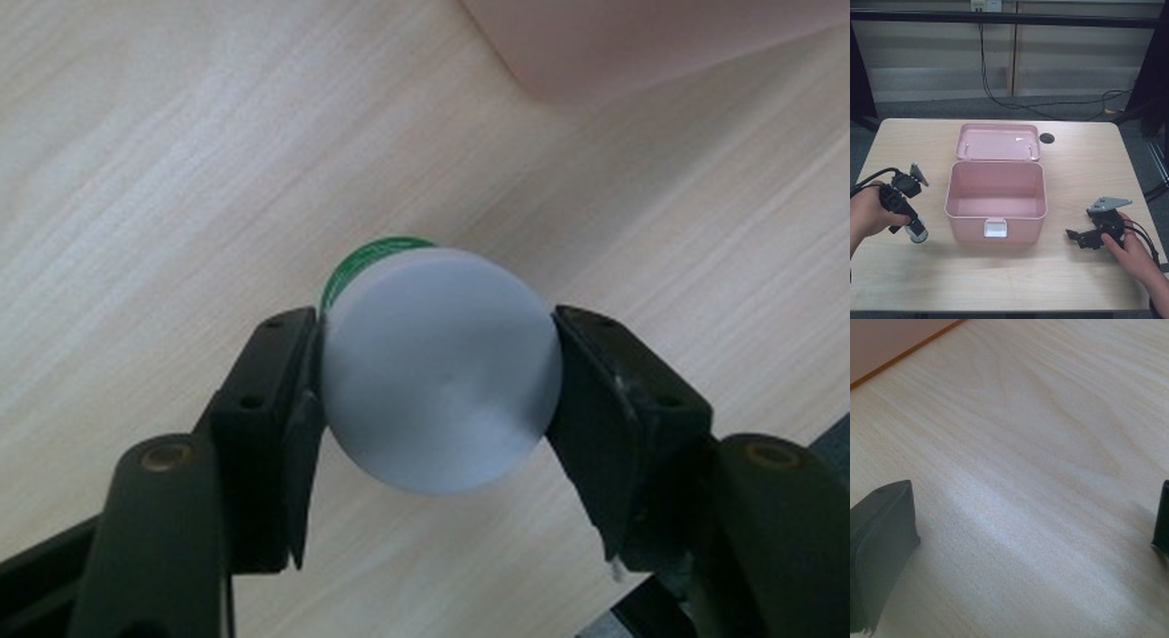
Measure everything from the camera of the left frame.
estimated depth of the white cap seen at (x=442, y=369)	9.3cm.
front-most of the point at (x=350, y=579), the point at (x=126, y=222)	The point at (x=126, y=222).
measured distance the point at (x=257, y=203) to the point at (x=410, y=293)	10.2cm.
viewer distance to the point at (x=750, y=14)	10.3cm.
